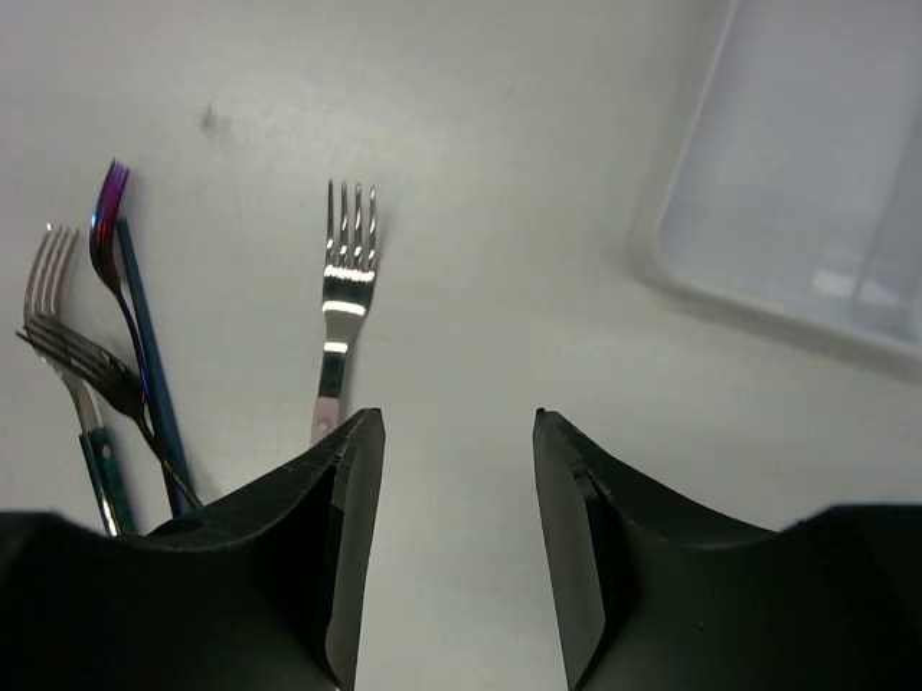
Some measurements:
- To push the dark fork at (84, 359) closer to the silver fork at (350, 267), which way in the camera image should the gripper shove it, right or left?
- right
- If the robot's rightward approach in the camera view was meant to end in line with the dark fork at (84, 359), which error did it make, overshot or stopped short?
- overshot
